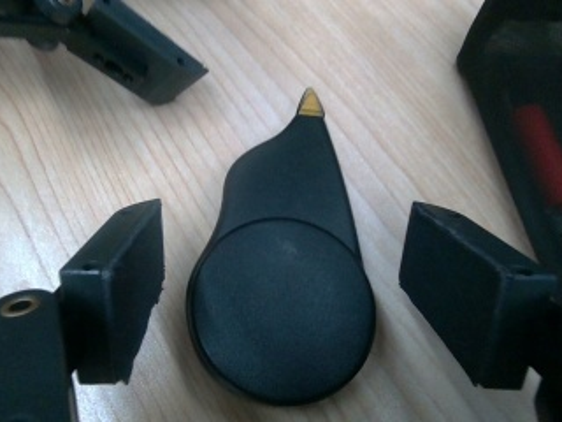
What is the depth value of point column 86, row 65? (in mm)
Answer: 144 mm
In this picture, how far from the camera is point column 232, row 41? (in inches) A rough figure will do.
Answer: 6 in
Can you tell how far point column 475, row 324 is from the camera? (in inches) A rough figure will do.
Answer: 3 in
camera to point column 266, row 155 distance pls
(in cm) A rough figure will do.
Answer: 12 cm
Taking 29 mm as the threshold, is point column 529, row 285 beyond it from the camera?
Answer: Yes
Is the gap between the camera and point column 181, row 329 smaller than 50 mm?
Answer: No
